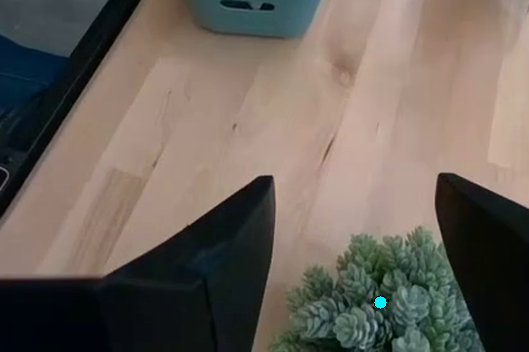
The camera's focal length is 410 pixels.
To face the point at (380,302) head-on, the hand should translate 26mm to the right and 112mm down.
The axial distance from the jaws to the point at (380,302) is 79mm.
